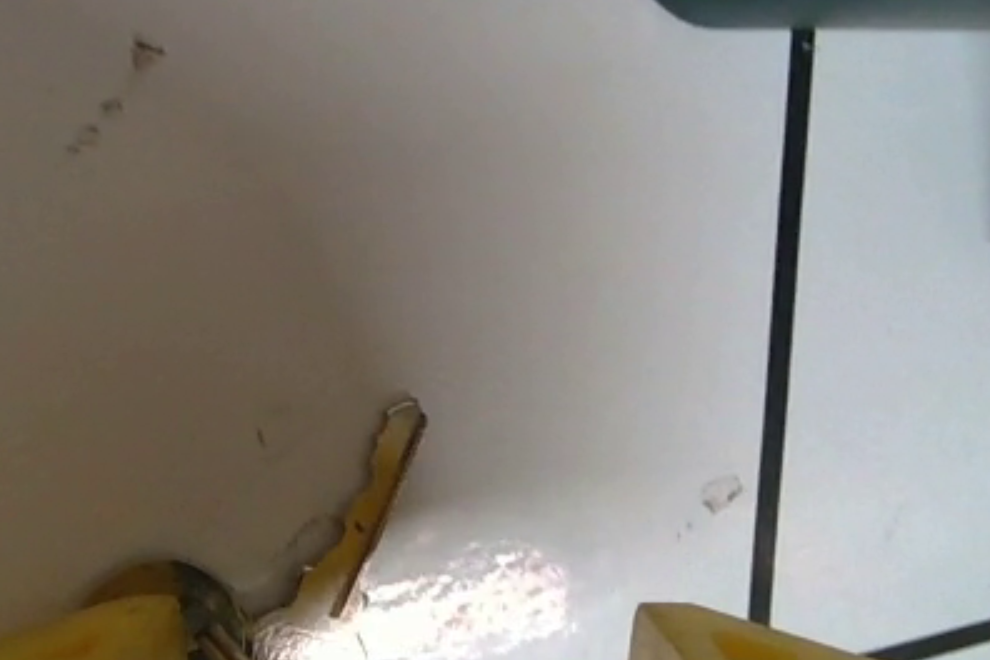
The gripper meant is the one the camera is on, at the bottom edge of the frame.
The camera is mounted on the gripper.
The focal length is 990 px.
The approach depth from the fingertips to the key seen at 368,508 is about 0.6 inches.
